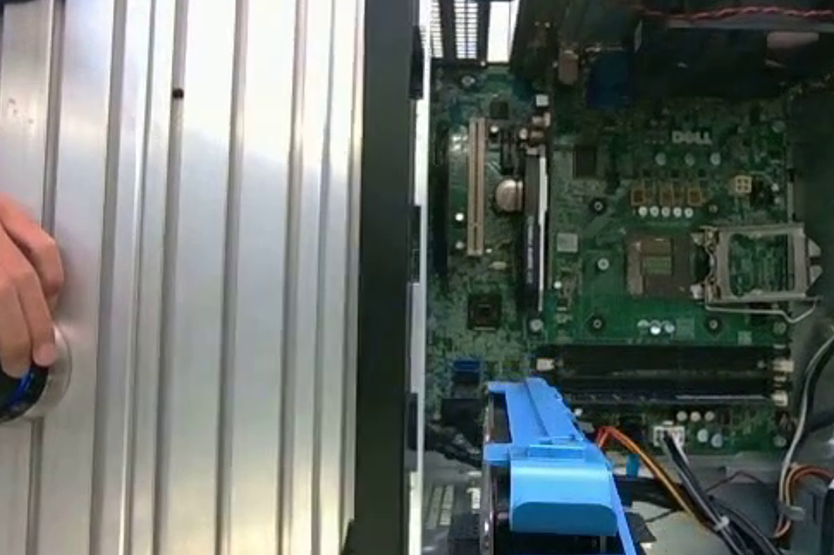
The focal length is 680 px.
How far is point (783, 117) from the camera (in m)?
0.444
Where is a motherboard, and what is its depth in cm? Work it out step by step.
Location: (618, 248)
Endpoints: (612, 423), (621, 89)
Span in pixels = √((621 - 612)² + (423 - 89)²) = 334 px
Real span ≈ 20.7 cm
Distance from the camera = focal length × real span / span in pixels = 680 × 20.7 / 334 = 42.1 cm
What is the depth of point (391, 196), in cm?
27.4
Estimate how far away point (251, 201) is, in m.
0.447
